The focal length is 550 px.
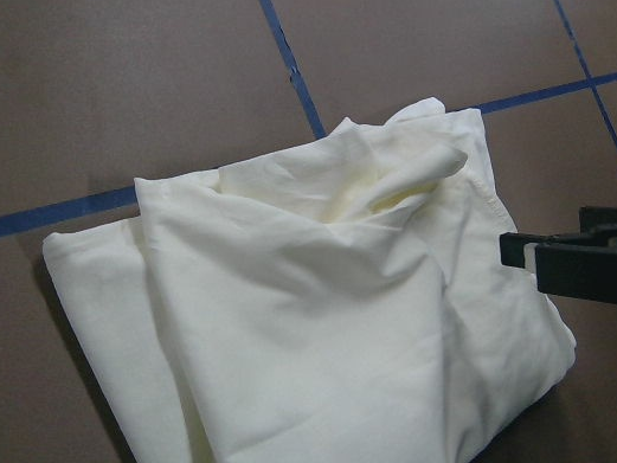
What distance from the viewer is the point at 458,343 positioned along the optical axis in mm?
387

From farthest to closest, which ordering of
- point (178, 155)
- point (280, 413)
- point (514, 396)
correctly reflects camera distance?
point (514, 396) > point (178, 155) > point (280, 413)

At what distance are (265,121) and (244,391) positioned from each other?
18.0cm

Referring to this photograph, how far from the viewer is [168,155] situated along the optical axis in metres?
0.33

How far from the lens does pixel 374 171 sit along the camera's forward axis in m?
0.37

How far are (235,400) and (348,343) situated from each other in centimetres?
8.5

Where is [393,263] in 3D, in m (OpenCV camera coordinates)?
(0.056, 0.021, 0.359)

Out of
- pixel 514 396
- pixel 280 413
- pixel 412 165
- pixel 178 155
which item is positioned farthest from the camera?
pixel 514 396

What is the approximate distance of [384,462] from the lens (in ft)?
1.03

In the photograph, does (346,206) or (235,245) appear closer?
(235,245)

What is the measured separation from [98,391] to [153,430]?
3.5cm

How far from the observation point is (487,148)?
19.26 inches

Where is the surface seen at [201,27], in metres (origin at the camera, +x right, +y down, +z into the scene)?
(-0.071, -0.136, 0.367)

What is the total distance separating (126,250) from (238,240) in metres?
0.06

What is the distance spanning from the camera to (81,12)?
32.7cm

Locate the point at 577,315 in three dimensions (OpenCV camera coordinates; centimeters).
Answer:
(24.5, 7.7, 49.5)

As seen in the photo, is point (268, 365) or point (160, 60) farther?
point (160, 60)

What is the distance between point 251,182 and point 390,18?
0.777ft

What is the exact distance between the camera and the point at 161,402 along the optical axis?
0.28 metres

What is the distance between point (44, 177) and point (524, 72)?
458mm

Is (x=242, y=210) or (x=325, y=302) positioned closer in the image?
(x=242, y=210)

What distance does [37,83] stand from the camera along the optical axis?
305 millimetres

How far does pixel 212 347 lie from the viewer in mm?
287
